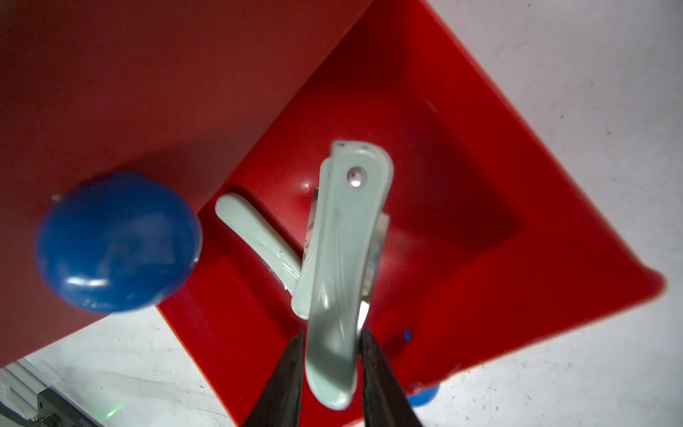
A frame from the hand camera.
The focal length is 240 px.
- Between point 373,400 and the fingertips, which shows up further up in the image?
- The fingertips are further up in the image.
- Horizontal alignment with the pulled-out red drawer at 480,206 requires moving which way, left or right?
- It's right for the pulled-out red drawer at 480,206.
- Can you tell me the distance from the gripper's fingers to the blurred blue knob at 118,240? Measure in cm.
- The gap is 7.9 cm.
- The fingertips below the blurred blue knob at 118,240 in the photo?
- Yes.
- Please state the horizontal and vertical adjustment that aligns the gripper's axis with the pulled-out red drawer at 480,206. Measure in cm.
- You'd move 8.0 cm right and 3.2 cm up.
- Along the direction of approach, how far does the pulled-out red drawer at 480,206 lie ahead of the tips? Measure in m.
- 0.057 m forward.
